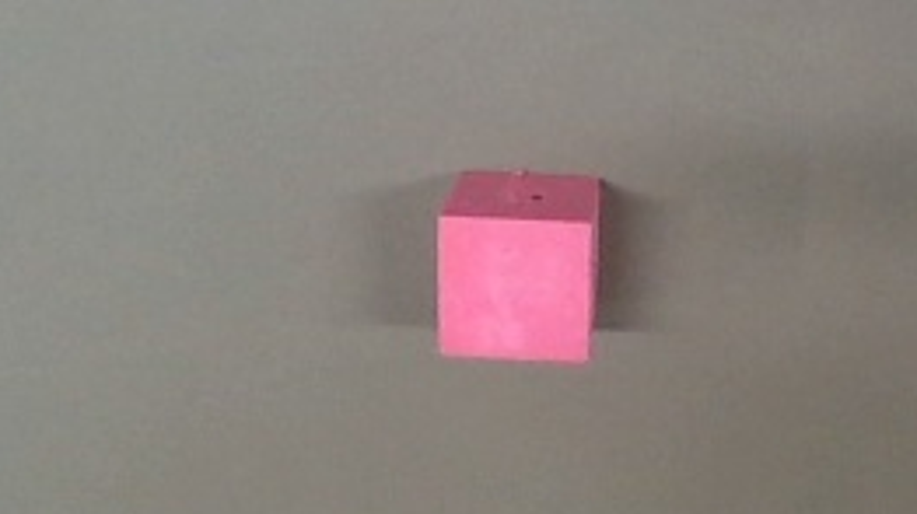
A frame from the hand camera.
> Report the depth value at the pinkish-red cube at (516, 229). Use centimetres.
52.7 cm
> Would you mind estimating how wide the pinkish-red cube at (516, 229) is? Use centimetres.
6.0 cm
